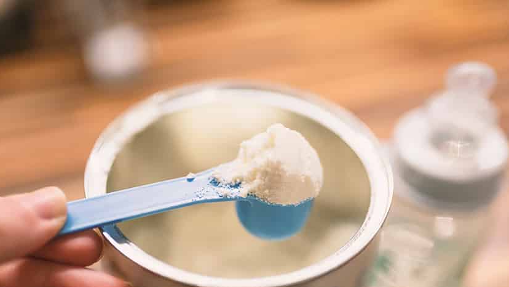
camera to the mound of powder on scoop at pixel (275,168) distance pls
No need to be exact. Answer: About 35 centimetres
The bottle cap: how wide? No need to be exact. Answer: About 6 centimetres
How wide is the mound of powder on scoop at pixel (275,168), so I know how far to open the claw? No need to be exact. Answer: About 4 centimetres
how far between the metal can rim at pixel (276,100) and the blue plastic scoop at pixel (185,196)
No need to be exact. Answer: About 8 centimetres
